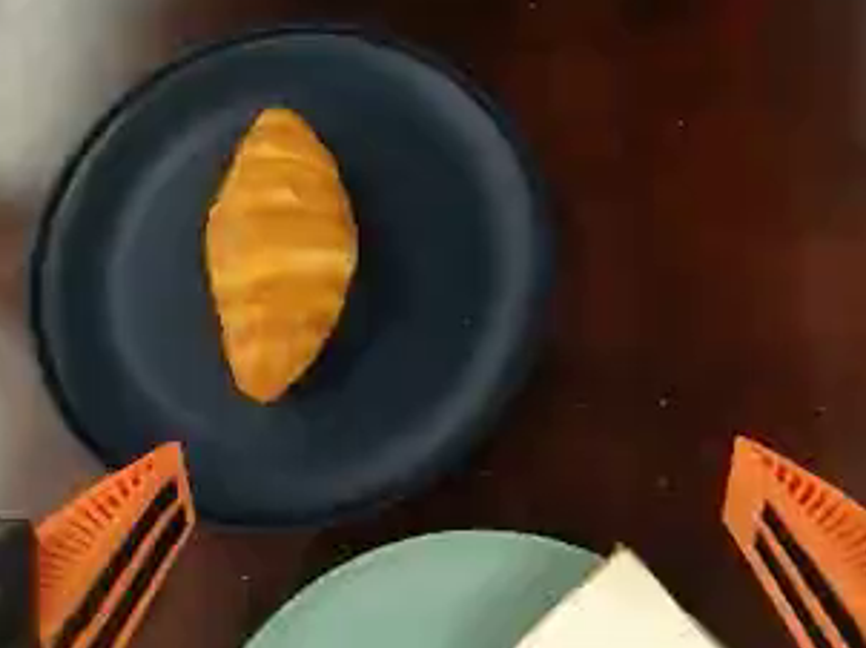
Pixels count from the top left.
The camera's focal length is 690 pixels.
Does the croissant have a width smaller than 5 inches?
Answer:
yes
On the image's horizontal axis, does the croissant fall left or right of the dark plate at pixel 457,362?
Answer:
left
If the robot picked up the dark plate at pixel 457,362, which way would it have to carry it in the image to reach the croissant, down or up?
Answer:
up
